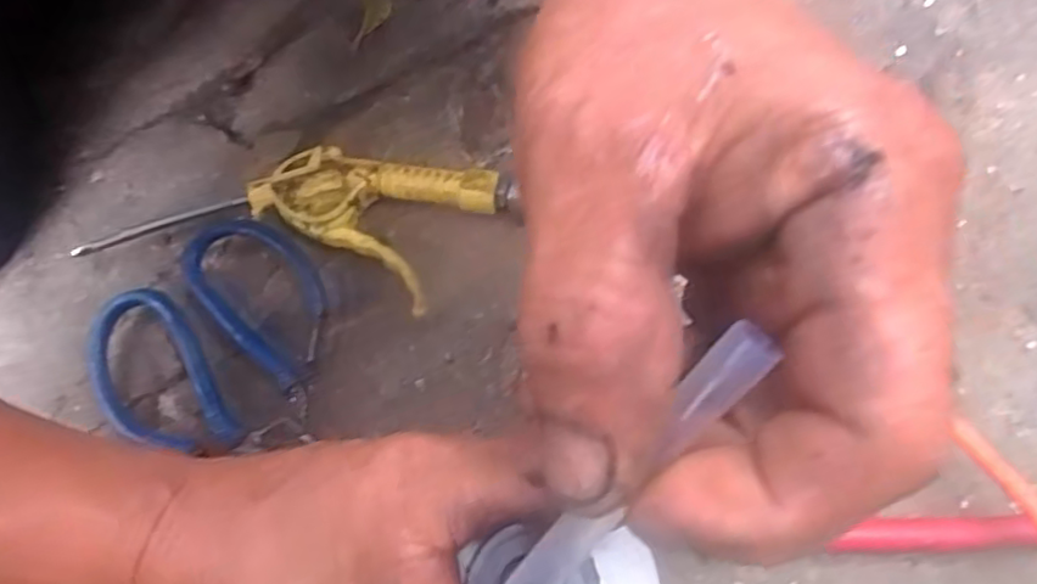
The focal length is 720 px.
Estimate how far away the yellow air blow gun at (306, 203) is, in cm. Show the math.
Opposite edges: (73, 253), (519, 197)
True size ≈ 23.8 cm
Apparent size = √((519 - 73)² + (253 - 197)²) = 450 px
Distance = focal length · true size / apparent size = 720 · 23.8 / 450 = 38.1 cm
